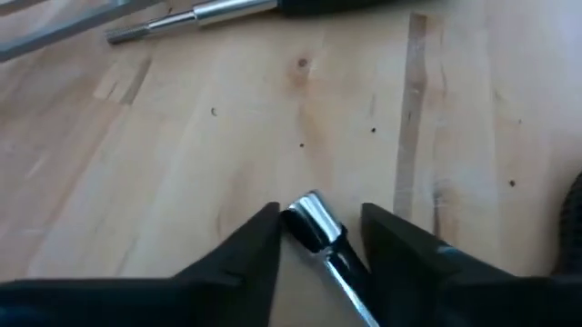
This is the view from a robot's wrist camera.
Of pixel (215,126) and pixel (177,303), the shallower in depth is pixel (177,303).
Looking through the camera, pixel (305,102) is about eleven centimetres away.
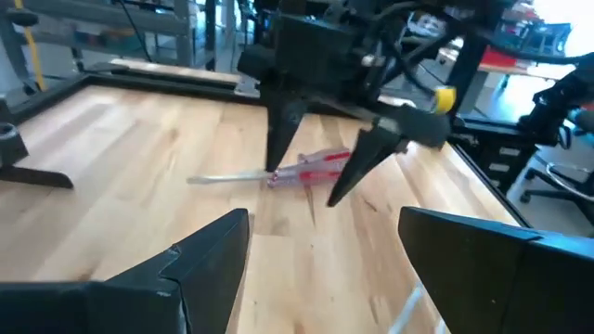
Of pixel (251,292) and pixel (415,128), the shallower in depth is pixel (415,128).
Looking through the camera, pixel (78,62) is about two hundred fifty-nine centimetres away.
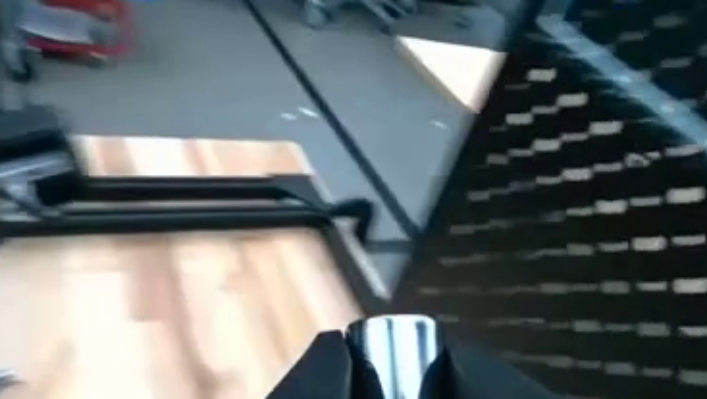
Of pixel (632,60) and pixel (388,114), the shallower in depth is pixel (632,60).
Looking through the camera, pixel (247,83) is about two hundred seventy-eight centimetres away.
